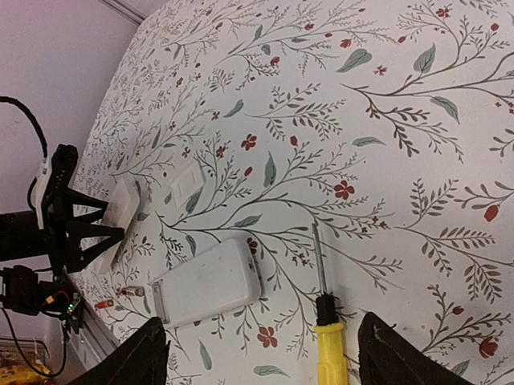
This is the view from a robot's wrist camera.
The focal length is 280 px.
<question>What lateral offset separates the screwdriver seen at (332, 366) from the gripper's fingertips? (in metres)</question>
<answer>It's 0.044 m right.</answer>
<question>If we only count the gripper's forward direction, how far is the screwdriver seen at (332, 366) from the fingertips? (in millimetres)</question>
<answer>About 19 mm, forward only.</answer>
